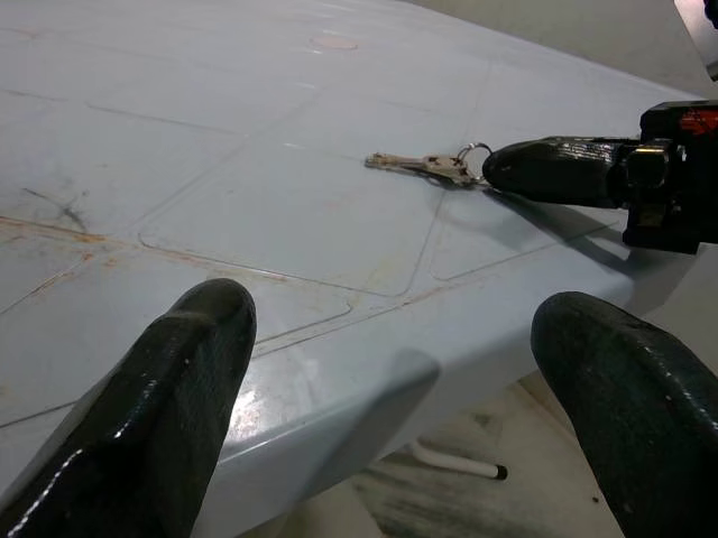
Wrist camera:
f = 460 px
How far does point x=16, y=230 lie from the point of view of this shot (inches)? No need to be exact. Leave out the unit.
6

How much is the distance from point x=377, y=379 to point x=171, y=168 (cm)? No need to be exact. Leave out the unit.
14

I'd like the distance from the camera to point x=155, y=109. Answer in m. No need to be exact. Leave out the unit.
0.26

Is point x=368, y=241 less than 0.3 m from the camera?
yes

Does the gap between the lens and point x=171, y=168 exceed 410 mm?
no

